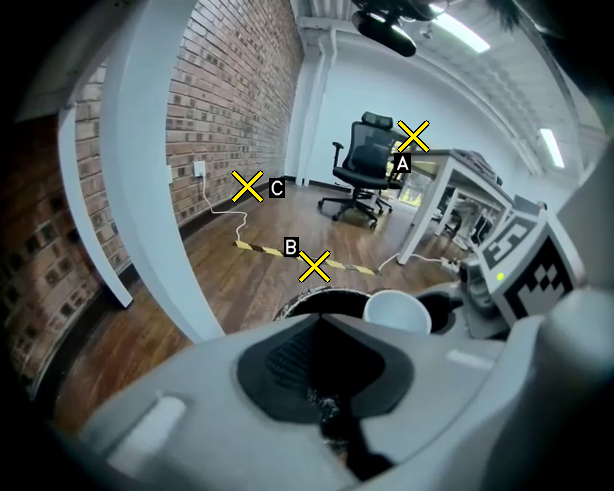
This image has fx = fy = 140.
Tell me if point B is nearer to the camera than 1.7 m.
yep
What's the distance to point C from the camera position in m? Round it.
about 1.26 m
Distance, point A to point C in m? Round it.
about 2.71 m
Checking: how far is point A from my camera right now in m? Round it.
about 1.82 m
